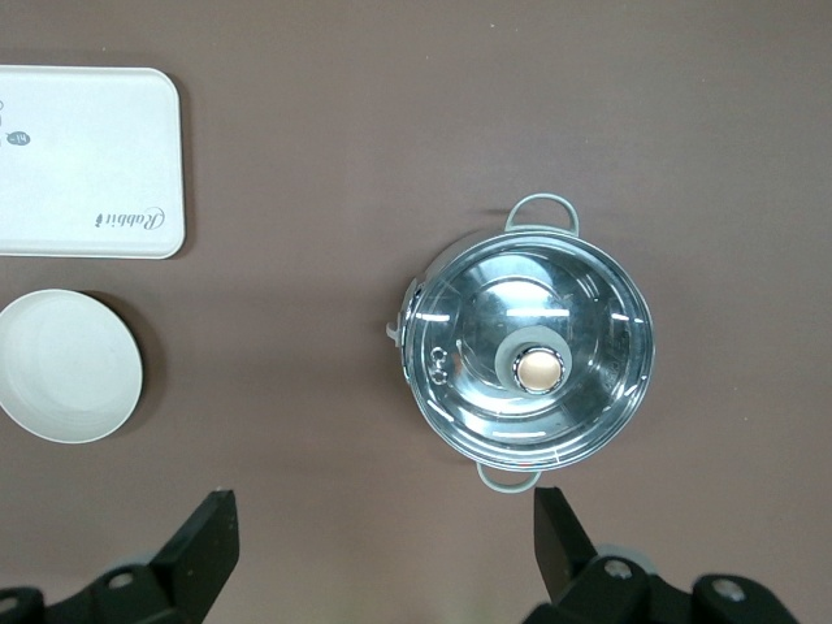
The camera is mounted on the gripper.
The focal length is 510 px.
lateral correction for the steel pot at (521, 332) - Right 11 centimetres
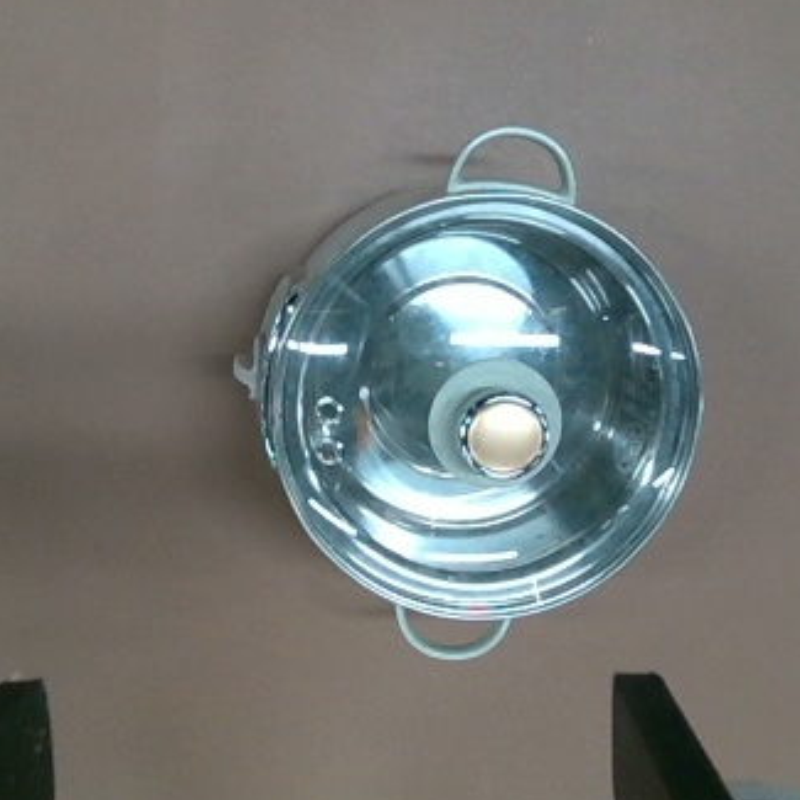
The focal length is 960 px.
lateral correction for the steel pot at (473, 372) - Right 5 centimetres
